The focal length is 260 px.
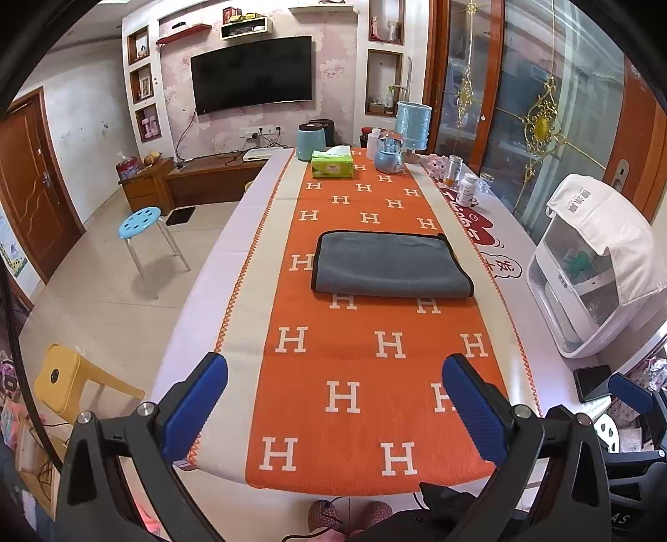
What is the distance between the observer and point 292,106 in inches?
74.22

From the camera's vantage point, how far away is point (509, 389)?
0.31 metres

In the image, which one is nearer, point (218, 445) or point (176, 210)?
point (218, 445)

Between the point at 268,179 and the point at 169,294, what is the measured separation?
1127mm

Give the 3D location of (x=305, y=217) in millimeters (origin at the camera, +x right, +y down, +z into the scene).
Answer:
(-65, -162, 620)

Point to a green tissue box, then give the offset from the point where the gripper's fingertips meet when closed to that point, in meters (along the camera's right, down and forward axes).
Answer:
(332,164), offset (0.002, -0.409, 0.620)

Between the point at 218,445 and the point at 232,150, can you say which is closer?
the point at 218,445

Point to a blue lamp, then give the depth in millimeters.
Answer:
[413,125], 805 millimeters

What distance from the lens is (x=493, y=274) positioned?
0.49 meters

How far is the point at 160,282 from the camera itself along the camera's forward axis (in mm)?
1483

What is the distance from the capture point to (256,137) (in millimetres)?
2052

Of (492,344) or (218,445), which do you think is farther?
(492,344)

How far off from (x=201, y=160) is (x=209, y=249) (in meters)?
1.11

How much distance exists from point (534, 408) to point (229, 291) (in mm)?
576

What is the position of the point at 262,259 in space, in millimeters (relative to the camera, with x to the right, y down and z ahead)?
(-142, -47, 509)

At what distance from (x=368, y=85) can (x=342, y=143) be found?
623 millimetres

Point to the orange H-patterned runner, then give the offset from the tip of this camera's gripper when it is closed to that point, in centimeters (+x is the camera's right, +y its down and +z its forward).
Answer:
(334, 355), offset (0.3, 7.2, 23.6)

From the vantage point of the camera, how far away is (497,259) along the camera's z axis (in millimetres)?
532

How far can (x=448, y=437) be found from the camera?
0.27m

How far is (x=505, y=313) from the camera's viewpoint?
1.364 ft
